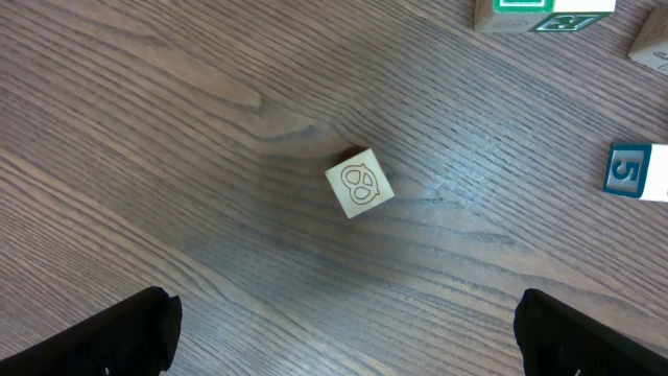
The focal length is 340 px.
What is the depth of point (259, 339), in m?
0.239
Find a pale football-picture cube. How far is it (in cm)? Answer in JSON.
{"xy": [358, 181], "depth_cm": 19.0}
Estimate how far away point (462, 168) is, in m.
0.214
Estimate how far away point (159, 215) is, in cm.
23.6
